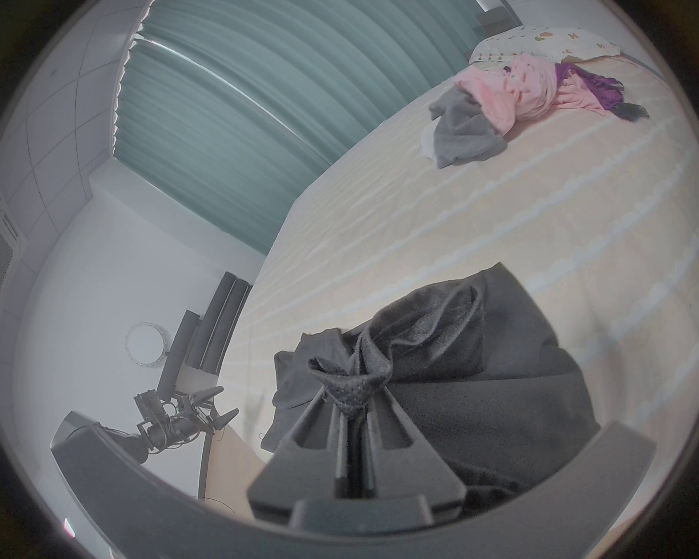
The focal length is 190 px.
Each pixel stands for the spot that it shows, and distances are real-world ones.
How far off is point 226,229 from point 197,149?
1.107m

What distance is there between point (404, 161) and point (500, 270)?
40.4cm

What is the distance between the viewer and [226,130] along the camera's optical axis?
1.188 meters

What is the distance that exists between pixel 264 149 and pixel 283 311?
1604mm

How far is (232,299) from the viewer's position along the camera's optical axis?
6.853 ft

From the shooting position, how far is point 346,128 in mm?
1201

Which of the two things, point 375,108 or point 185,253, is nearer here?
point 375,108

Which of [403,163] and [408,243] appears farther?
[403,163]

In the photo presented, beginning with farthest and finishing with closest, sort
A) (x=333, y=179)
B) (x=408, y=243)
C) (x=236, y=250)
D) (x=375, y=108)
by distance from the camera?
(x=236, y=250), (x=375, y=108), (x=333, y=179), (x=408, y=243)

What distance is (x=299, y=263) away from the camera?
1.929 feet

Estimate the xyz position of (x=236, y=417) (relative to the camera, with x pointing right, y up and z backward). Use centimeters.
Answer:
(-31.8, -38.6, -41.0)

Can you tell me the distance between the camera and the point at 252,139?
128.2 cm

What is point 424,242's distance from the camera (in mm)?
263

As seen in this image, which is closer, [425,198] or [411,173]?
[425,198]

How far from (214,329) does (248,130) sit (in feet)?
6.711

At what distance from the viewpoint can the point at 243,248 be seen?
7.946ft

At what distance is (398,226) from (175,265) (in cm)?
259.8

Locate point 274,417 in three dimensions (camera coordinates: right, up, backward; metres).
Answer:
(-0.132, -0.244, -0.277)

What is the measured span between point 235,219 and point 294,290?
2180mm

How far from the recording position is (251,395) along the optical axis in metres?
0.408

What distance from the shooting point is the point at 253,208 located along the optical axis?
1944 millimetres

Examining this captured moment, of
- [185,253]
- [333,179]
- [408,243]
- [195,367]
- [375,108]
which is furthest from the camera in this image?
[185,253]

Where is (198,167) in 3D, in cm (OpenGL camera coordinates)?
(-157.8, 118.6, -146.5)
